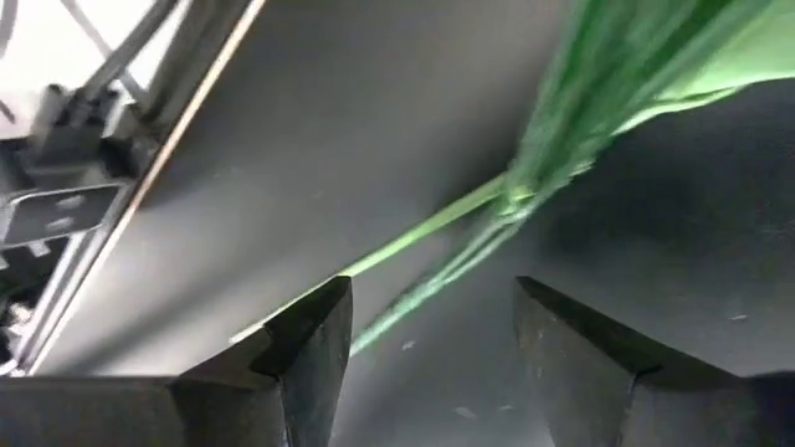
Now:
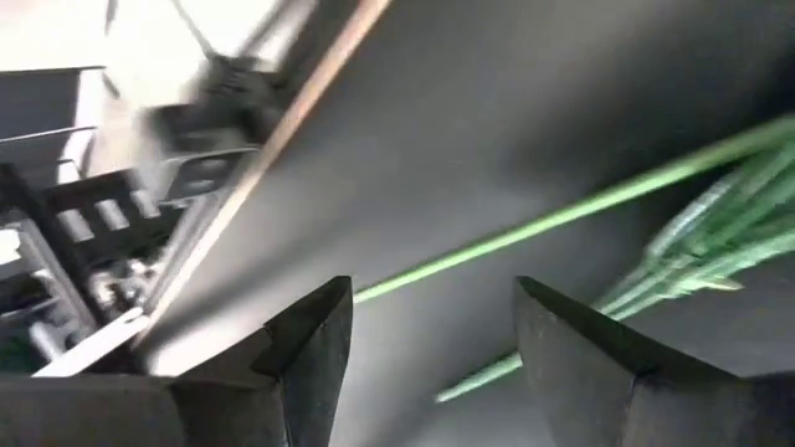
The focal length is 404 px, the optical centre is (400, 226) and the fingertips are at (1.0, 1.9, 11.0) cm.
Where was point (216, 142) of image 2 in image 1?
[78, 177]
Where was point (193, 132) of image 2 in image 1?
[41, 167]
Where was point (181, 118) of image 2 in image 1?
[21, 153]
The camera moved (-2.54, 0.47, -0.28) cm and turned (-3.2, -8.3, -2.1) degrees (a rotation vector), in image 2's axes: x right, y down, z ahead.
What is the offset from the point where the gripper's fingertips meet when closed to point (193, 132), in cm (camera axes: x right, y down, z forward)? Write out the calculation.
Match in image 1: (41, 167)
Lens distortion: small
Without the rotation = (41, 167) rotated by (3.2, 8.3, 2.1) degrees = (134, 140)
Shift in x = 134 − 193 = -59 px
Pixels from centre = 134 − 400 = -266 px
Depth = (focal length × move right − pixels from centre × move ahead) / shift = (404 × (-2.54) − (-266) × (-0.28)) / (-59) = (-1026.16 − 74.48) / (-59) = -1100.64 / (-59) = 18.7 cm
Right of the camera = (x − centre x) × depth / focal length = (193 − 400) × 18.7 / 404 = -9.6 cm
Down from the camera = (y − centre y) × depth / focal length = (132 − 226) × 18.7 / 404 = -4.4 cm
From the fingertips = (right, down, depth) − fingertips = (-9.6, -4.4, 18.7) − (1.0, 1.9, 11.0) = (-10.6, -6.3, 7.7) cm
Between the fingers? no
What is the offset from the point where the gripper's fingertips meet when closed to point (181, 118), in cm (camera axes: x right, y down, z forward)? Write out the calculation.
Match in image 1: (21, 153)
Lens distortion: small
Without the rotation = (21, 153) rotated by (3.2, 8.3, 2.1) degrees = (118, 127)
Shift in x = 118 − 181 = -63 px
Pixels from centre = 118 − 400 = -282 px
Depth = (focal length × move right − pixels from centre × move ahead) / shift = (404 × (-2.54) − (-282) × (-0.28)) / (-63) = (-1026.16 − 78.96) / (-63) = -1105.12 / (-63) = 17.5 cm
Right of the camera = (x − centre x) × depth / focal length = (181 − 400) × 17.5 / 404 = -9.5 cm
Down from the camera = (y − centre y) × depth / focal length = (118 − 226) × 17.5 / 404 = -4.7 cm
From the fingertips = (right, down, depth) − fingertips = (-9.5, -4.7, 17.5) − (1.0, 1.9, 11.0) = (-10.5, -6.6, 6.5) cm
Between the fingers? no
